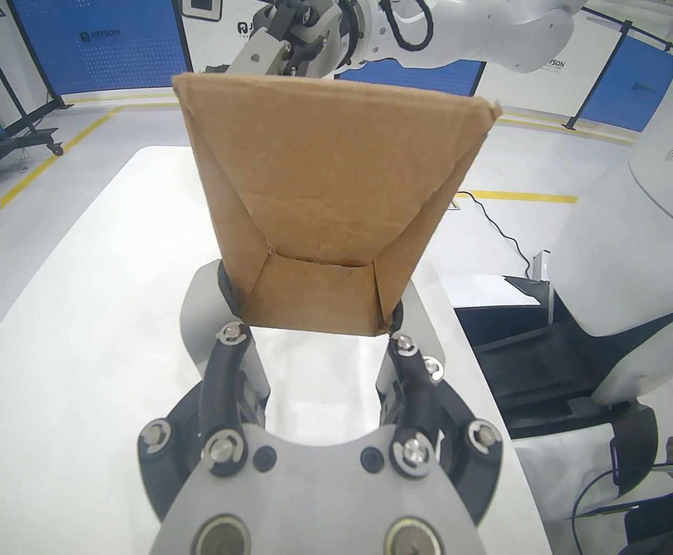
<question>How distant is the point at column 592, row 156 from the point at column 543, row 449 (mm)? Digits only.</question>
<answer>3432</answer>
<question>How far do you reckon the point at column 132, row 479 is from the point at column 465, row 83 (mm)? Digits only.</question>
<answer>3692</answer>
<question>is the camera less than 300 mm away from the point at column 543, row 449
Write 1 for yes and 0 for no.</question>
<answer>0</answer>
